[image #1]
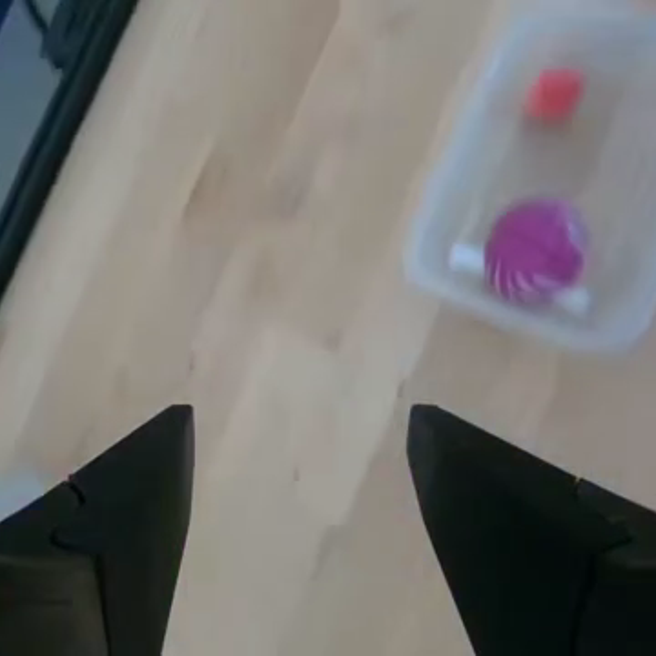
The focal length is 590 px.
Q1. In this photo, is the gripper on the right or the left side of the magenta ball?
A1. left

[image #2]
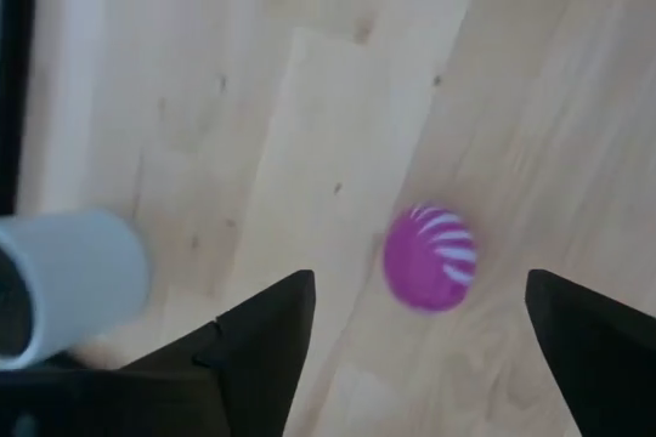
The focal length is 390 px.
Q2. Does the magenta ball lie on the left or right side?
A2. right

